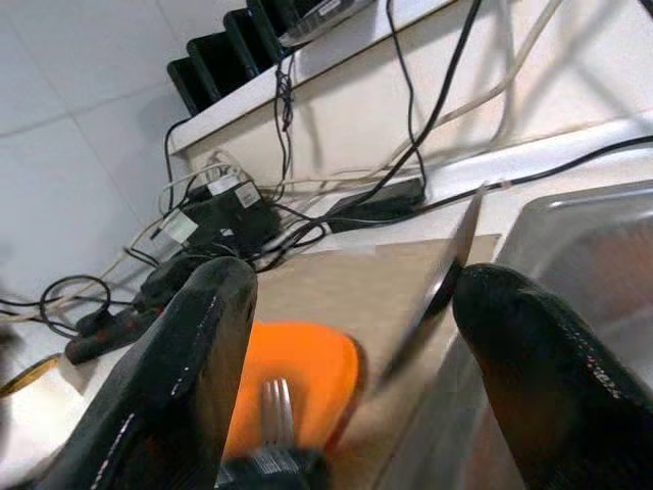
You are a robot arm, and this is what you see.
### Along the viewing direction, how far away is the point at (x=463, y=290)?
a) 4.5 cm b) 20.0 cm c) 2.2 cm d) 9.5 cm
d)

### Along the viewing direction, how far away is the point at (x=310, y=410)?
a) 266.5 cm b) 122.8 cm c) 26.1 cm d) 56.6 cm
c)

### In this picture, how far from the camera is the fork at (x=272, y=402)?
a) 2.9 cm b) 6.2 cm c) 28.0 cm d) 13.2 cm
c)

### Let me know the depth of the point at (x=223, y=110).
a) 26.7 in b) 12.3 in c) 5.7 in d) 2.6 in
a)

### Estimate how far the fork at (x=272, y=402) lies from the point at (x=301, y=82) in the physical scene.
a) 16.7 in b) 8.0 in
a)

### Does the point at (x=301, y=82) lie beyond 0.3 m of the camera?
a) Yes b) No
a)

